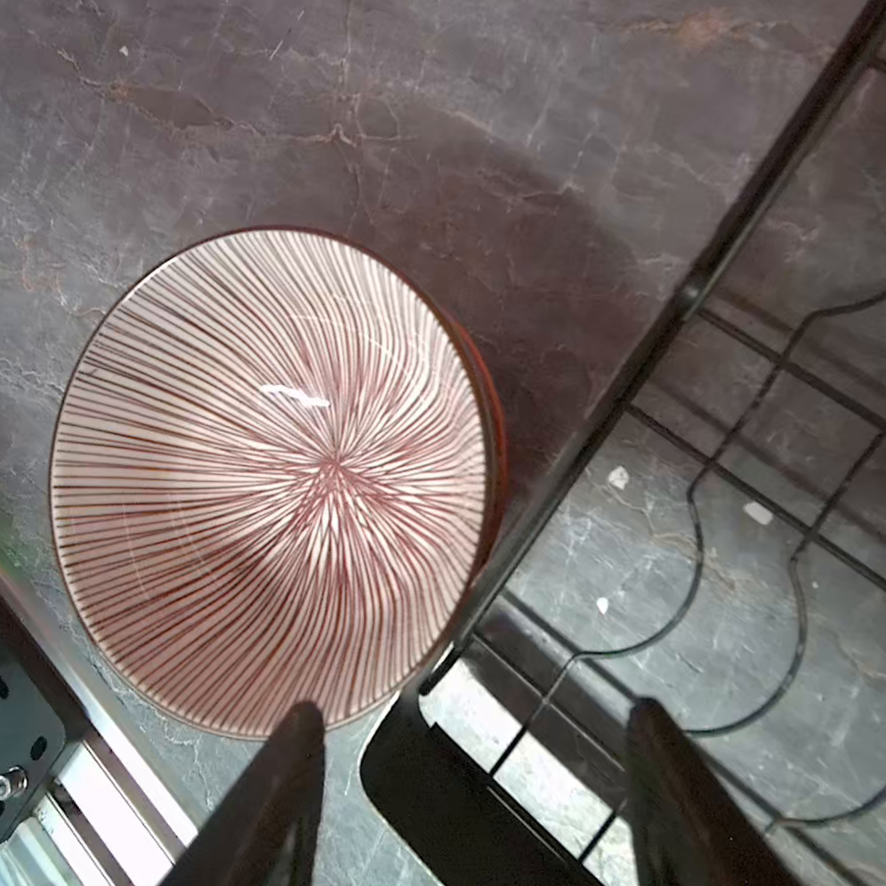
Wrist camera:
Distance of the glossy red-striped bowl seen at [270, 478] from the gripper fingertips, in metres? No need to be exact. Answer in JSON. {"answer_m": 0.12}
